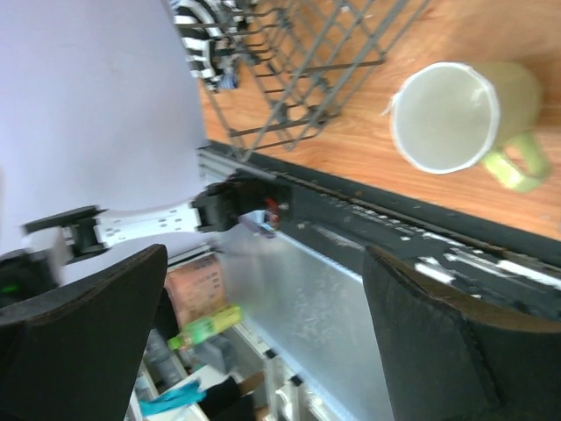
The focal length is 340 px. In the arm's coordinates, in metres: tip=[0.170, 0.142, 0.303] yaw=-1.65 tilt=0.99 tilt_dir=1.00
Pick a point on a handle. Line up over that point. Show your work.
Handle: pixel (517, 179)
Going straight down, the gripper lands at: (469, 168)
Offset right in the image ≈ 0.028 m
Offset up in the image ≈ -0.002 m
Image right, in the arm's axes = (cos(yaw), sin(yaw)) = (cos(-1.65), sin(-1.65)) = (-0.079, -0.997)
Image up, in the arm's axes = (-sin(yaw), cos(yaw)) = (0.997, -0.079)
Move = offset right × image right + offset up × image up = 0.028 × (-0.079, -0.997) + (-0.002) × (0.997, -0.079) = (-0.004, -0.028) m
Target = tip + move = (0.170, 0.142) + (-0.004, -0.028) = (0.166, 0.114) m
Distance to move = √((-0.004)² + (-0.028)²) = 0.028 m
Already lined up (within 0.02 m)? 0.028 ≥ 0.02, so no
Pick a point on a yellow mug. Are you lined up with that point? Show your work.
Yellow mug: pixel (458, 113)
Going straight down, the gripper lands at: (469, 168)
Offset right in the image ≈ -0.058 m
Offset up in the image ≈ 0.021 m
Image right, in the arm's axes = (cos(yaw), sin(yaw)) = (cos(-1.65), sin(-1.65)) = (-0.079, -0.997)
Image up, in the arm's axes = (-sin(yaw), cos(yaw)) = (0.997, -0.079)
Move = offset right × image right + offset up × image up = -0.058 × (-0.079, -0.997) + 0.021 × (0.997, -0.079) = (0.026, 0.056) m
Target = tip + move = (0.170, 0.142) + (0.026, 0.056) = (0.196, 0.198) m
Distance to move = √(0.026² + 0.056²) = 0.062 m
Lined up (within 0.02 m)? 0.062 ≥ 0.02, so no
